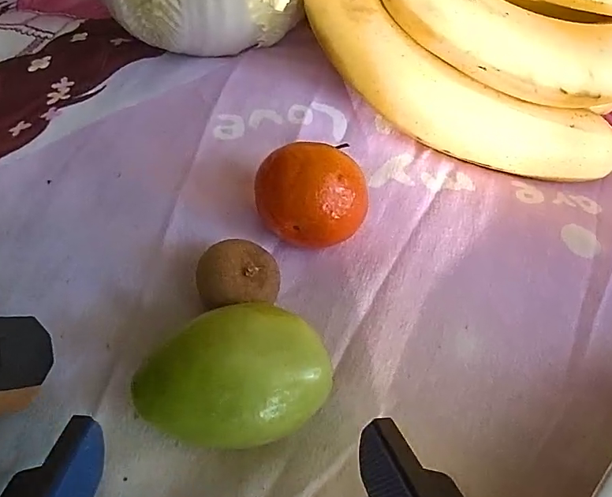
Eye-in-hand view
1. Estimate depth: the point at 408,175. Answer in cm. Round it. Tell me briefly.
Depth: 19 cm.
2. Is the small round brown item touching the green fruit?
Yes, the brown item is right up against the green fruit.
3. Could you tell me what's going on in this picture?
A green fruit, a small round brown item and an orange fruit sit on a pinkish-purple printed cloth, with bananas and a pale rounded object at the top and dark gripper jaws at the bottom.
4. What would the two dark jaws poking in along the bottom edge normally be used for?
Gripping and picking up objects
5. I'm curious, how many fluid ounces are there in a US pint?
There are 16 US fluid ounces in a US pint.
